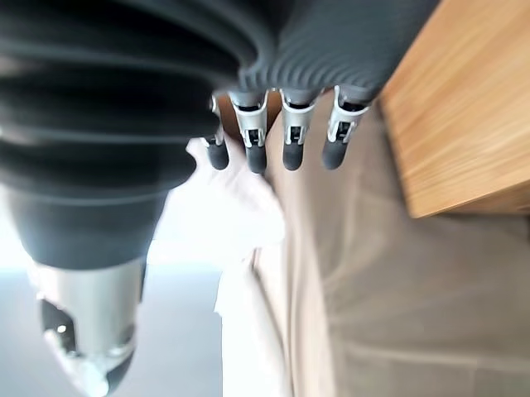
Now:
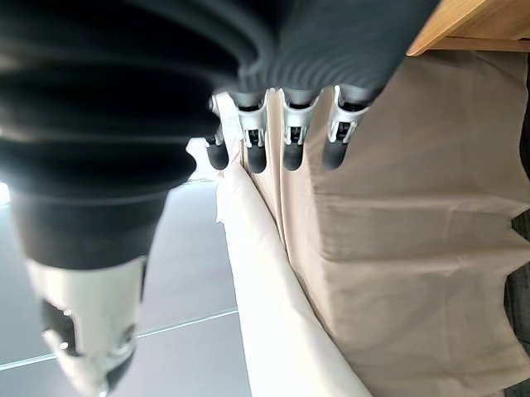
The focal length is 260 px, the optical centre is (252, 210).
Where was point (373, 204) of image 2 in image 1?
[390, 356]
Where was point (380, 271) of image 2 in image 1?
out of view
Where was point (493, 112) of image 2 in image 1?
[504, 268]
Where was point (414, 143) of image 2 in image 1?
[429, 293]
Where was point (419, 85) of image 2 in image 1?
[429, 238]
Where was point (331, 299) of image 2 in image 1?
out of view
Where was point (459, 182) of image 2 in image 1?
[478, 339]
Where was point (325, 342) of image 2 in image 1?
out of view
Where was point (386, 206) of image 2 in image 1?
[404, 359]
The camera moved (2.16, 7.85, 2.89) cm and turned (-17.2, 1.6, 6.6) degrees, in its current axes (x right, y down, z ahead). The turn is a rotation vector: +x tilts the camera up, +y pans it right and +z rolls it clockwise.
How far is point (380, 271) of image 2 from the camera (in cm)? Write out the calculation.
Same point in image 1: out of view, so can't triangulate
Estimated depth ≈ 41.8 cm
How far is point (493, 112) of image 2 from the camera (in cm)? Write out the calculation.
Same point in image 1: (504, 268)
Lens distortion: small
Without the rotation = (504, 268) rotated by (17.2, -1.6, -6.6) degrees = (490, 161)
Disparity in y = 161 − 112 = 49 px
Pixels from centre = 161 − 210 = -49 px
Depth = (focal length × move down − pixels from centre × move ahead) ÷ disparity = (260 × 7.85 − (-49) × 2.89) ÷ 49 = (2041 − (-141.61)) ÷ 49 = 2182.61 ÷ 49 = 44.5 cm
